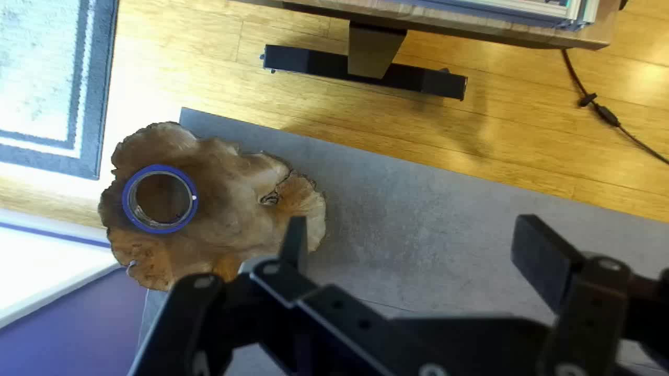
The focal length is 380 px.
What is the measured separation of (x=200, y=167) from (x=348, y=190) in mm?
216

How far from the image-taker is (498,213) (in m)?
0.564

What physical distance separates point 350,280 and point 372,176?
0.531ft

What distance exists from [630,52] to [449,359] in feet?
5.133

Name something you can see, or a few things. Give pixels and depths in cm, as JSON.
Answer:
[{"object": "floor", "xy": [512, 136], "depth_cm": 128.9}]

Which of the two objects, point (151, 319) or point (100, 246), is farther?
point (100, 246)

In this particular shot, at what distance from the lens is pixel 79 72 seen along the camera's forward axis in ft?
4.464

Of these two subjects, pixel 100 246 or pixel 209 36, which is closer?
pixel 100 246

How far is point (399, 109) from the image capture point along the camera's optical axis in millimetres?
1296

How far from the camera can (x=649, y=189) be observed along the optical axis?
1.287 meters

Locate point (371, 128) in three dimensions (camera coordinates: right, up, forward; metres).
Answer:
(0.121, 0.209, 1.311)

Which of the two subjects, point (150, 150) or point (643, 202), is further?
point (643, 202)

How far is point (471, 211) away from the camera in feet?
1.855

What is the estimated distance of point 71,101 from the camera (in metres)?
1.376

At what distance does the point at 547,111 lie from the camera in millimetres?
1272

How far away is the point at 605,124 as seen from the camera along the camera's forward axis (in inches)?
49.91

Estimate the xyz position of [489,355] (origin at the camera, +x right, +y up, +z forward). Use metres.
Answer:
(0.034, -0.037, 0.084)

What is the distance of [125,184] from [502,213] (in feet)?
1.789
